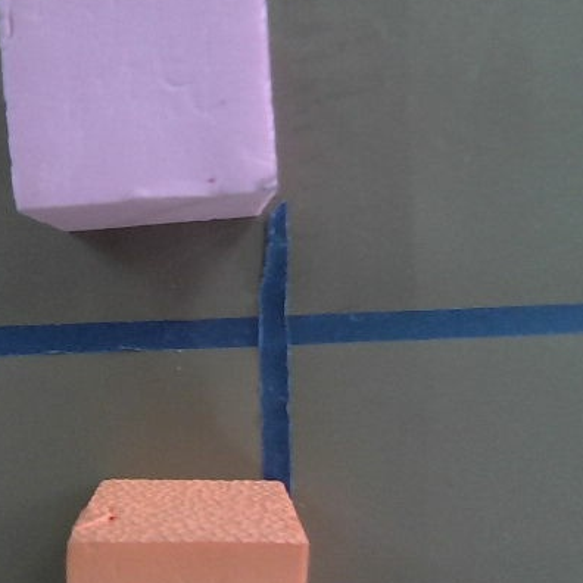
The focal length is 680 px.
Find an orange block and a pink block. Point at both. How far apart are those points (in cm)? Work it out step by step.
Orange block: pixel (187, 571), depth ~ 16.2 cm
Pink block: pixel (136, 86), depth ~ 15.9 cm
Offset across the image ~ 11.4 cm
Depth offset = 16.2 - 15.9 = 0.3 cm
Distance = sqrt(offset across the image**2 + depth offset**2) = sqrt(11.4**2 + 0.3**2) = 11.4 cm
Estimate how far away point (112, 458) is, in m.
0.220
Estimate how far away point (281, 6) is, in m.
0.218
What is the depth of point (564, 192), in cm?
22.2
